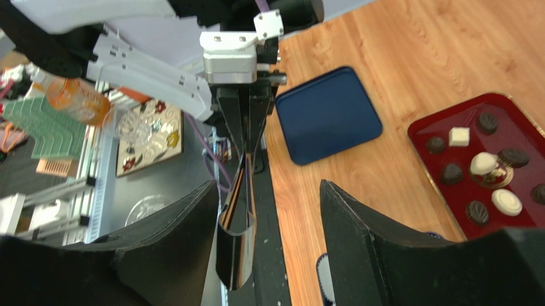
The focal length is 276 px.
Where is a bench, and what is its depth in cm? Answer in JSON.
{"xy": [396, 57], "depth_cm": 56.4}
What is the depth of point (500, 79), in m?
0.470
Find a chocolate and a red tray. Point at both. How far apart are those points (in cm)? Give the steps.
Chocolate: pixel (451, 172), depth: about 42.6 cm
Red tray: pixel (419, 137), depth: about 48.3 cm
Gap in the image plane: about 6.3 cm
Depth gap = 48.3 - 42.6 = 5.7 cm
Total distance = sqrt(gap in the image plane^2 + depth gap^2) = sqrt(6.3^2 + 5.7^2) = 8.5 cm
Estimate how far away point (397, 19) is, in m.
0.600
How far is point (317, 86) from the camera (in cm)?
61.1
